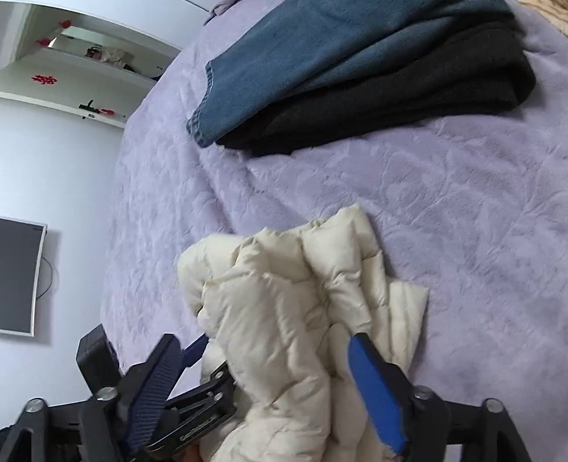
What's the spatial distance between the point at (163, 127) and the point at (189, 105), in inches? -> Approx. 6.8 in.
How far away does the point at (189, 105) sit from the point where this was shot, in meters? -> Approx. 0.747 m.
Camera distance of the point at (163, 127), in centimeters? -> Approx. 85.6 cm.
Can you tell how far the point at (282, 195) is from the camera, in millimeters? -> Approx. 371 mm.
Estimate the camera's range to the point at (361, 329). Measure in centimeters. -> Approx. 21.1 cm.
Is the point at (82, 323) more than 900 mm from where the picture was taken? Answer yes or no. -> Yes.
